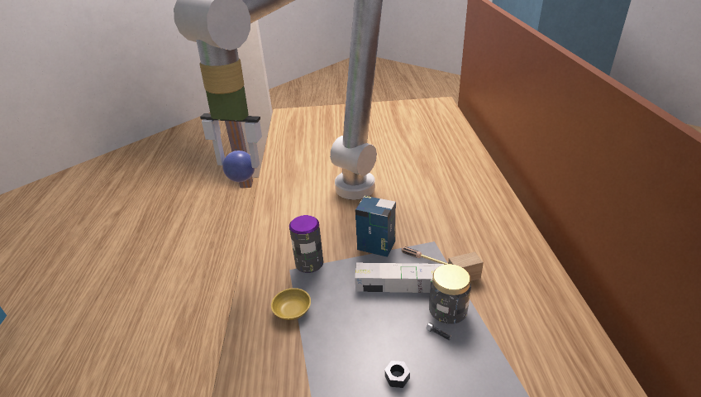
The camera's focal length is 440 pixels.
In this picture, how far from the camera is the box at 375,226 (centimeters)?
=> about 100.3 cm
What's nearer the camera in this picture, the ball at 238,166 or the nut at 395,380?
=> the nut
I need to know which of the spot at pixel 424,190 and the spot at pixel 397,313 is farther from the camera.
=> the spot at pixel 424,190
